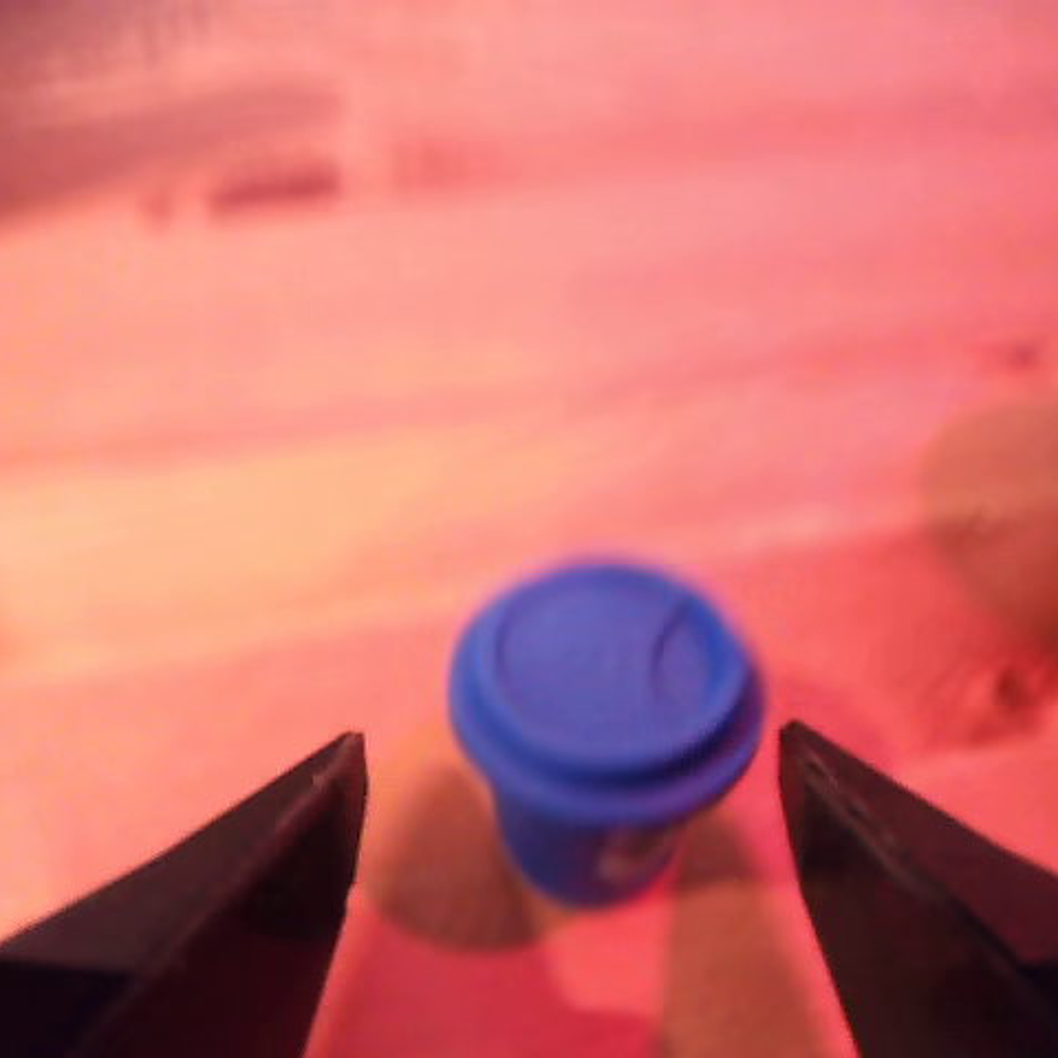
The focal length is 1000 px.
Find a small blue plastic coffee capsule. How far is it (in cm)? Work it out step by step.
Pixel: (605, 721)
Edge pixels: (486, 781), (754, 660)
Size in the image = √((754 - 486)² + (781 - 660)²) = 294 px
Physical size ≈ 3.2 cm
Depth = focal length · physical size / size in the image = 1000 · 3.2 / 294 = 10.9 cm
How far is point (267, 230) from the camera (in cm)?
25.4
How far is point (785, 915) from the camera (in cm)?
13.4
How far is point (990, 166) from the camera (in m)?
0.287
